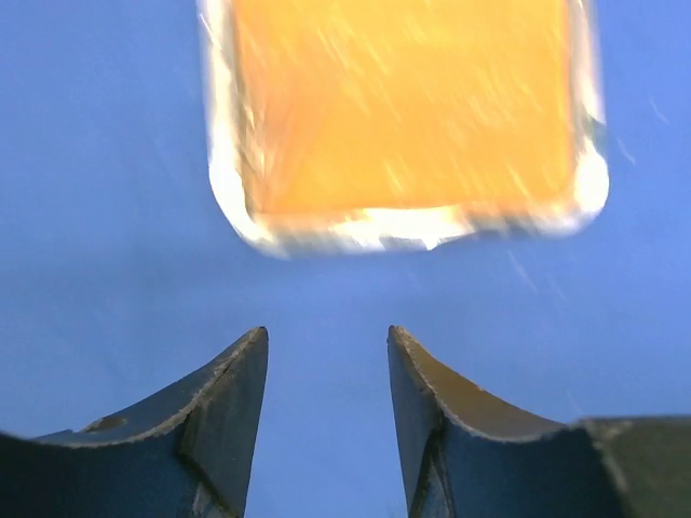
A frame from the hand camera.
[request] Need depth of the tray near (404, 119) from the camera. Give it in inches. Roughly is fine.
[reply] ~11 in
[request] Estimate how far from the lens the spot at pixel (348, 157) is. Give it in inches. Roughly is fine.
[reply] ~11 in
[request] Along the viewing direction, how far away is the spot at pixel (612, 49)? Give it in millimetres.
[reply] ~300 mm
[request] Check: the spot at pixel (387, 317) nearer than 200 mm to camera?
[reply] no
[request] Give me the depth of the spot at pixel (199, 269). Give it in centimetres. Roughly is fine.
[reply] ~27 cm
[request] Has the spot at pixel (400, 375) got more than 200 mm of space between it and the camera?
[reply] no
